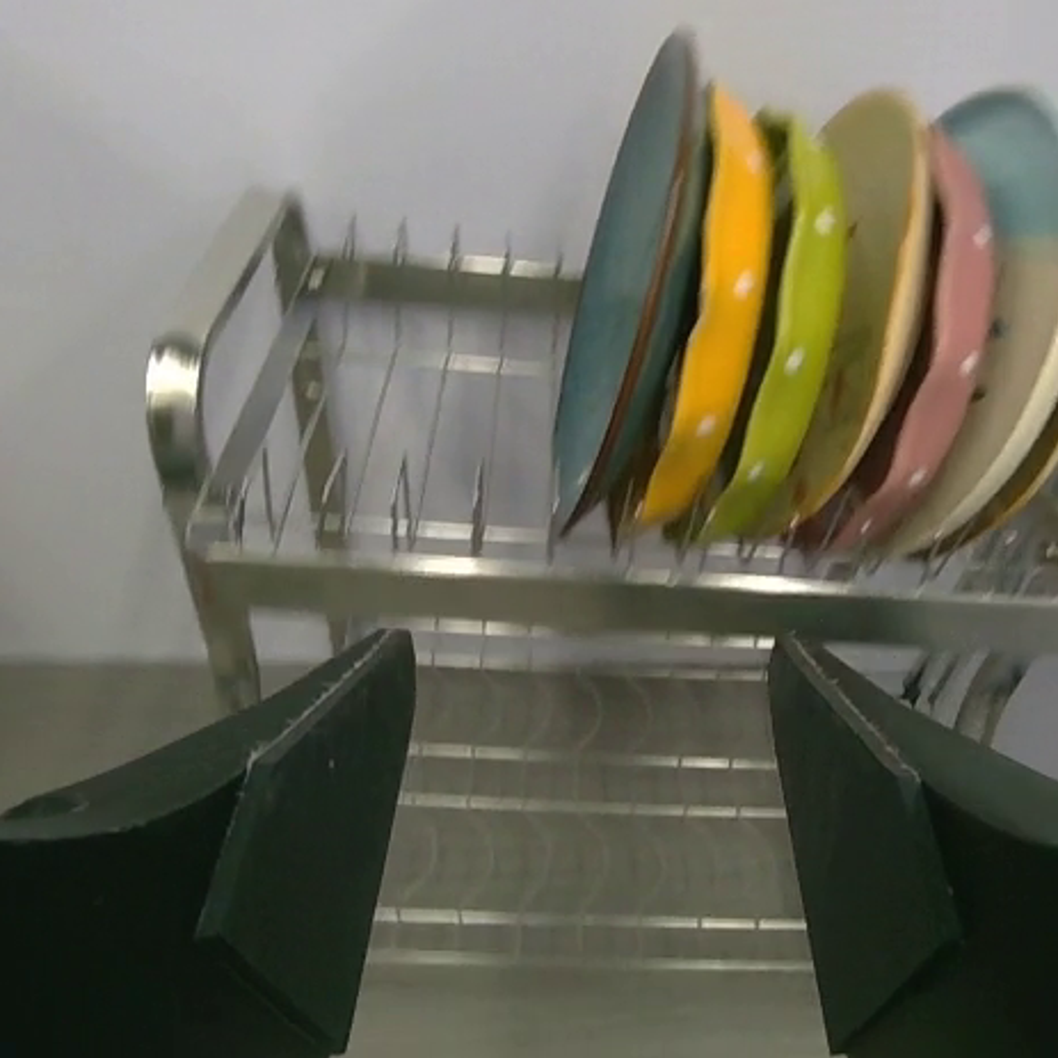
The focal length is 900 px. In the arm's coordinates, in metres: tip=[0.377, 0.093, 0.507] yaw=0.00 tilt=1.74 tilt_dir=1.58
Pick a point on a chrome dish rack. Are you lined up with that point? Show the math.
Chrome dish rack: pixel (327, 560)
Where the gripper would land if lowered straight down: below the image
Error right in the image ~ -0.093 m
Error up in the image ~ 0.152 m
Image right, in the arm's axes = (cos(yaw), sin(yaw)) = (cos(0.00), sin(0.00)) = (1.000, 0.000)
Image up, in the arm's axes = (-sin(yaw), cos(yaw)) = (0.000, 1.000)
Move = error right * image right + error up * image up = -0.093 * (1.000, 0.000) + 0.152 * (0.000, 1.000) = (-0.093, 0.152) m
New position = tip + move = (0.377, 0.093) + (-0.093, 0.152) = (0.284, 0.245) m
Distance to move = sqrt((-0.093)**2 + 0.152**2) = 0.178 m
Lined up (within 0.02 m)? 0.178 >= 0.02, so no
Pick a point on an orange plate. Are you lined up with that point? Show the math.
Orange plate: pixel (720, 298)
Where the gripper would land if lowered straight down: below the image
Error right in the image ~ 0.044 m
Error up in the image ~ 0.189 m
Image right, in the arm's axes = (cos(yaw), sin(yaw)) = (cos(0.00), sin(0.00)) = (1.000, 0.000)
Image up, in the arm's axes = (-sin(yaw), cos(yaw)) = (0.000, 1.000)
Move = error right * image right + error up * image up = 0.044 * (1.000, 0.000) + 0.189 * (0.000, 1.000) = (0.044, 0.189) m
New position = tip + move = (0.377, 0.093) + (0.044, 0.189) = (0.421, 0.282) m
Distance to move = sqrt(0.044**2 + 0.189**2) = 0.194 m
Lined up (within 0.02 m)? 0.194 >= 0.02, so no
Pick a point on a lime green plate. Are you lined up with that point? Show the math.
Lime green plate: pixel (803, 321)
Where the gripper would land if lowered straight down: below the image
Error right in the image ~ 0.075 m
Error up in the image ~ 0.192 m
Image right, in the arm's axes = (cos(yaw), sin(yaw)) = (cos(0.00), sin(0.00)) = (1.000, 0.000)
Image up, in the arm's axes = (-sin(yaw), cos(yaw)) = (0.000, 1.000)
Move = error right * image right + error up * image up = 0.075 * (1.000, 0.000) + 0.192 * (0.000, 1.000) = (0.075, 0.192) m
New position = tip + move = (0.377, 0.093) + (0.075, 0.192) = (0.452, 0.285) m
Distance to move = sqrt(0.075**2 + 0.192**2) = 0.206 m
Lined up (within 0.02 m)? 0.206 >= 0.02, so no
